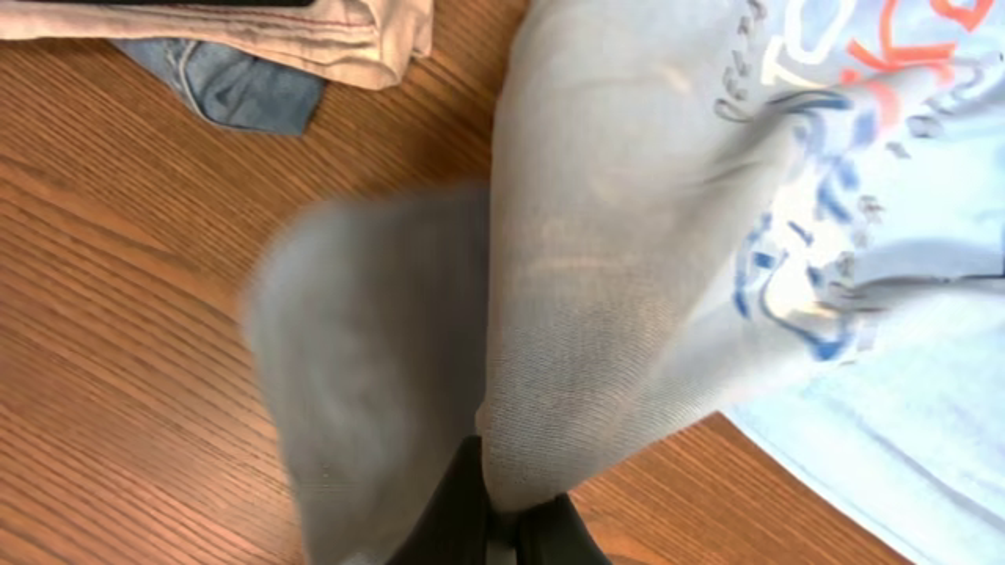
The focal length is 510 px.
What's the minimum gripper opening that fits around the cloth at (253, 94)? Reply in plain English.
Answer:
Roughly 32 millimetres.
What depth would a depth sensor at the camera report for the beige garment at (350, 40)? Reply in plain English.
Answer:
It's 200 millimetres away.
